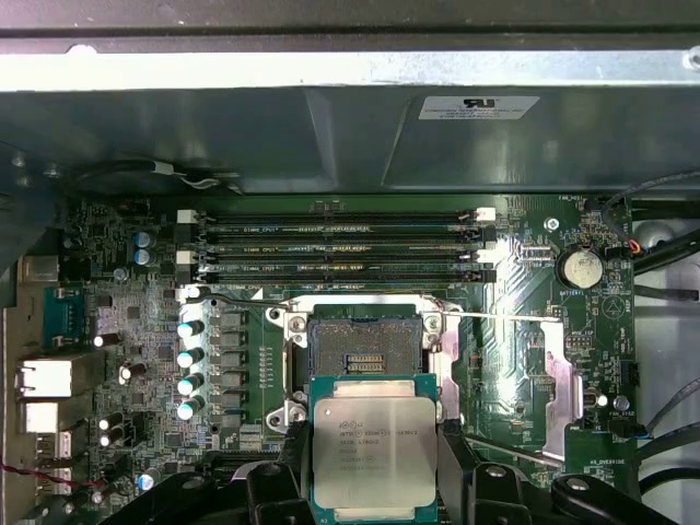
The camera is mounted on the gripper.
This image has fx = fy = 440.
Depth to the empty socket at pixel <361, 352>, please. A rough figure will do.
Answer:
~224 millimetres
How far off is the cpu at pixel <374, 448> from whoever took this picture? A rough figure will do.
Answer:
~149 millimetres
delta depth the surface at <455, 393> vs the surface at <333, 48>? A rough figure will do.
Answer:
~133 millimetres
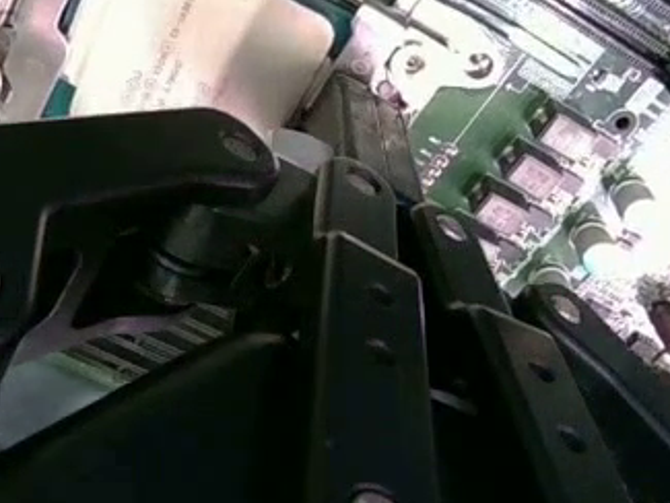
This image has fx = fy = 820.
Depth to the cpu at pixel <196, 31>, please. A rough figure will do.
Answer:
~144 millimetres
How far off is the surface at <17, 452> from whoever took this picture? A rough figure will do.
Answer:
~64 millimetres
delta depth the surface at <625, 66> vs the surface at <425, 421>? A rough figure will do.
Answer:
~78 millimetres
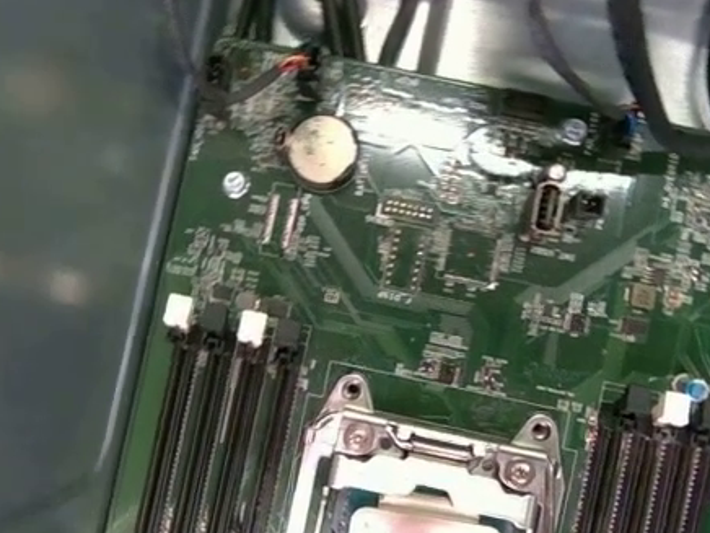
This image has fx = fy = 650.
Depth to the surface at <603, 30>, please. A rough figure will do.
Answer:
~210 millimetres
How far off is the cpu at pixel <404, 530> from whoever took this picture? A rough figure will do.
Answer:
~173 millimetres
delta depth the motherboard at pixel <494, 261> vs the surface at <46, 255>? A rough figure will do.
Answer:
~57 millimetres
